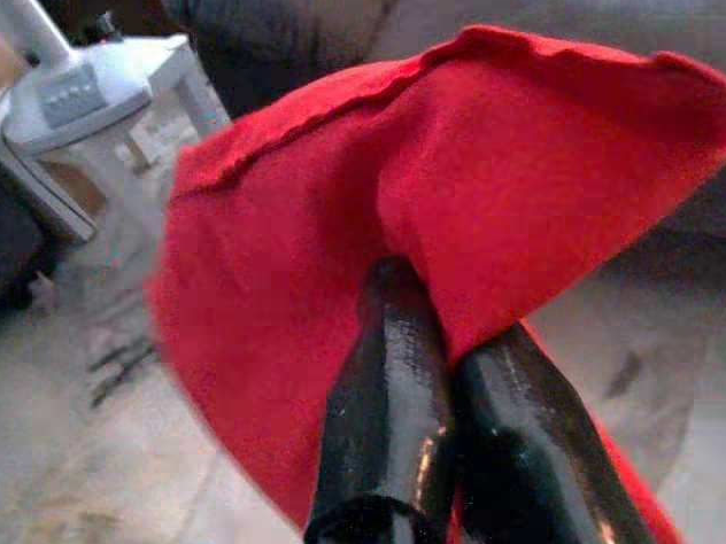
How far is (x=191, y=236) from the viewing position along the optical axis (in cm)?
11.9

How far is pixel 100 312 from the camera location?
890mm

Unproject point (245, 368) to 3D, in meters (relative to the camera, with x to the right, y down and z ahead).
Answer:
(-0.031, 0.026, 0.122)

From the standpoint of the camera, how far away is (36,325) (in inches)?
35.05

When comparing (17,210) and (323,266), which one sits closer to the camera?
(323,266)

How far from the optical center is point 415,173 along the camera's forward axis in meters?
0.07

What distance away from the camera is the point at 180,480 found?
70.1 centimetres

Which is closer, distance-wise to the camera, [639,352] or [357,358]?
[357,358]

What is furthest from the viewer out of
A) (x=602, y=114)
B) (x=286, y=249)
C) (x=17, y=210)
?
(x=17, y=210)

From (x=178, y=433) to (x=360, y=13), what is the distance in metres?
0.68

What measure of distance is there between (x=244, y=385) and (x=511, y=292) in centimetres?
8.3

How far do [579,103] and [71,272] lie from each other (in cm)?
109.8

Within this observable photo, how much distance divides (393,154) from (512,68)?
0.079ft

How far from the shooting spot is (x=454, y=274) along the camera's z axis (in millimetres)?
66

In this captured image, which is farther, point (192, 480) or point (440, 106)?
point (192, 480)

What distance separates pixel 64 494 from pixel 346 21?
0.81m

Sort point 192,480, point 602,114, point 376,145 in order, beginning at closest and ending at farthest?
point 602,114 < point 376,145 < point 192,480

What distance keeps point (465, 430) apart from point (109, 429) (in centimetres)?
86.7

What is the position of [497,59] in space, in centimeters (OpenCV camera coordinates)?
(1.9, -3.0, 6.5)

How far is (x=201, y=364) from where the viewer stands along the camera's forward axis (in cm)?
12.4

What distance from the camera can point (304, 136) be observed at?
9.5cm

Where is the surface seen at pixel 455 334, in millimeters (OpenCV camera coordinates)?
(13, 9, 65)

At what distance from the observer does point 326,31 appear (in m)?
0.54
